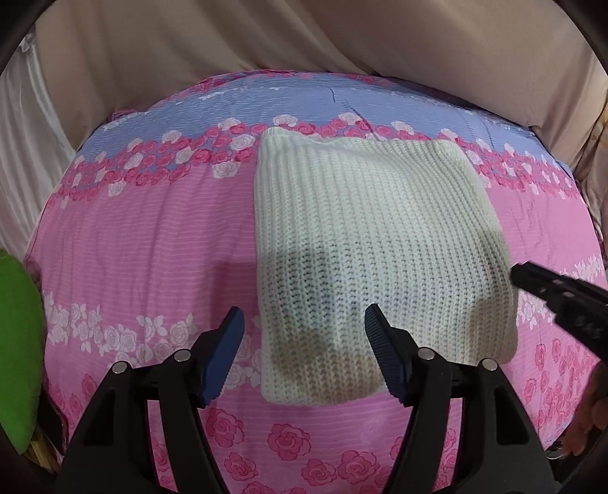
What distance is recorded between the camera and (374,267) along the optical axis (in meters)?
0.151

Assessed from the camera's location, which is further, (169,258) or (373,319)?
(169,258)

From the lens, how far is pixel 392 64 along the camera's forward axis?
0.364 meters

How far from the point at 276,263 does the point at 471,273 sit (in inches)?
5.96

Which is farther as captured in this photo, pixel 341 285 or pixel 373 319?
pixel 341 285

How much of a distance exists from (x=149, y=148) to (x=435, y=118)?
51.1 centimetres

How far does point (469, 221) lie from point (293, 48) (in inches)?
18.51

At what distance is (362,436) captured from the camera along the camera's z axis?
0.474 feet

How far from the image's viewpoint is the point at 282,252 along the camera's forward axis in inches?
6.27

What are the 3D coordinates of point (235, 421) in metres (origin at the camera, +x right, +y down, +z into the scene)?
(-0.056, 0.142, 0.148)

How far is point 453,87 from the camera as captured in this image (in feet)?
1.183

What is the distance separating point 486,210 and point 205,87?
543mm

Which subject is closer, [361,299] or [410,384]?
[410,384]

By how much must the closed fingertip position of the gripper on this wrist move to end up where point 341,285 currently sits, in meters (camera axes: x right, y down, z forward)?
(0.025, -0.011, 0.016)

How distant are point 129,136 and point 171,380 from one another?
463 millimetres

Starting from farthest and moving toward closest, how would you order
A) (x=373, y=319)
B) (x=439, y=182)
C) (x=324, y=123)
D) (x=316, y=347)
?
(x=324, y=123) → (x=439, y=182) → (x=316, y=347) → (x=373, y=319)

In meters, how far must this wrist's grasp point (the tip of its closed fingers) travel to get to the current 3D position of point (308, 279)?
0.025

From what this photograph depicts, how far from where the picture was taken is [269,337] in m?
0.149

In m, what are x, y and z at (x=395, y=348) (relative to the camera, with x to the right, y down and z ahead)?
(0.036, 0.039, 0.081)

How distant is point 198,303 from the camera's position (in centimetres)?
19.1

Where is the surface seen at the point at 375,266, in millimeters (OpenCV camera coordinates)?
(48, 11, 151)

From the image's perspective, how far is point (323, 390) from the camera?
132 mm

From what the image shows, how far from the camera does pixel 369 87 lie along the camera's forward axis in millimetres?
399

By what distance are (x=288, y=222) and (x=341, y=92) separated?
337 millimetres

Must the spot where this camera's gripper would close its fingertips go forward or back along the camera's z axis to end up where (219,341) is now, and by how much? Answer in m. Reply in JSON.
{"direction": "back", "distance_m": 0.046}

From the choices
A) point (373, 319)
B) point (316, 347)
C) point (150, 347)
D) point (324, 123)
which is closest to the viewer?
point (373, 319)

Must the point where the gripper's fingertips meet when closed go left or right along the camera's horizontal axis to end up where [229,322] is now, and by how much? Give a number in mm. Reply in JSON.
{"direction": "left", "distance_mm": 33}
